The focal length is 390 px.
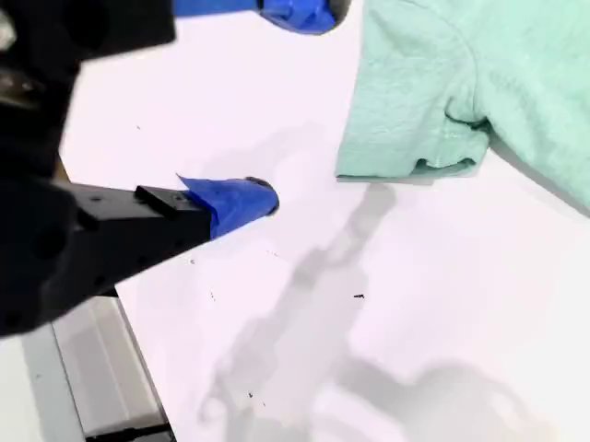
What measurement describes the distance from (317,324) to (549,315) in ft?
0.324

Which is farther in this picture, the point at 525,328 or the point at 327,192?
the point at 327,192

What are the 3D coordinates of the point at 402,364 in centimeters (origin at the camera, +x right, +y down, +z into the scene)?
(3.5, 6.8, 16.3)

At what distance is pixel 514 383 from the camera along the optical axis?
0.138 meters

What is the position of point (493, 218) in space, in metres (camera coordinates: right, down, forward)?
(0.066, 0.002, 0.150)

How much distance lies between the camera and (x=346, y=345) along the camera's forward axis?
181 millimetres

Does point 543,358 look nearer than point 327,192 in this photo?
Yes

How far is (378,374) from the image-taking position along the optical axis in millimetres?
169

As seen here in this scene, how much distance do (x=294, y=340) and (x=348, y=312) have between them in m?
0.037

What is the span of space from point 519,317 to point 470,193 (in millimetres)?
52

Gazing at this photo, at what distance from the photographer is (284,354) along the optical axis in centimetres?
20.3

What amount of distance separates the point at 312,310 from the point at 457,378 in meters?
0.073

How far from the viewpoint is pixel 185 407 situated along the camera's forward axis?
0.797ft

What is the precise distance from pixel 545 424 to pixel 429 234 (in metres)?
0.078

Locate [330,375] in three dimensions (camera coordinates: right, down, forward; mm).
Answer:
(7, 82, 184)

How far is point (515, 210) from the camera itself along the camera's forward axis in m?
0.146

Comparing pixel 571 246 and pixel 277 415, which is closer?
pixel 571 246

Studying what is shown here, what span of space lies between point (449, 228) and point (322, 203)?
0.067 meters

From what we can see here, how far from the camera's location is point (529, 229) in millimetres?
142

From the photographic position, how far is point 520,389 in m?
0.136

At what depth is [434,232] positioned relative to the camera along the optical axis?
0.534 feet
